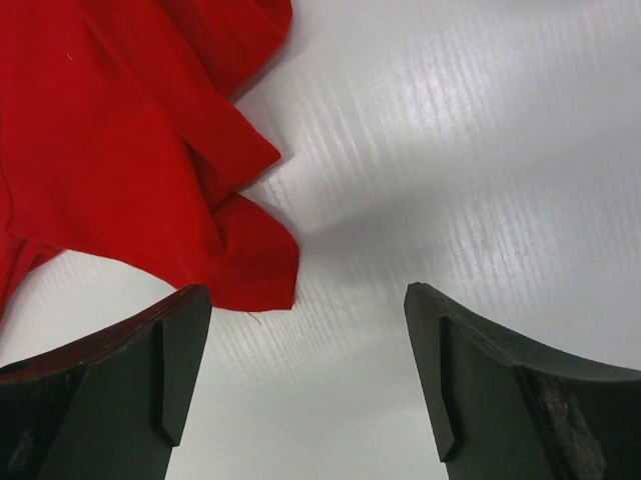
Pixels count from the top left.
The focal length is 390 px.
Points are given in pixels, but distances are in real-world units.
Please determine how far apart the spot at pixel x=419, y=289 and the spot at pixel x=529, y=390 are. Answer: The direct distance between the spot at pixel x=419, y=289 and the spot at pixel x=529, y=390 works out to 7 centimetres.
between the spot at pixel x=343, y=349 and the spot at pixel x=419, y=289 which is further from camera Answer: From the camera's viewpoint, the farther of the spot at pixel x=343, y=349 and the spot at pixel x=419, y=289 is the spot at pixel x=343, y=349.
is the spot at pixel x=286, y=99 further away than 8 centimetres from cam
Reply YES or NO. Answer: YES.
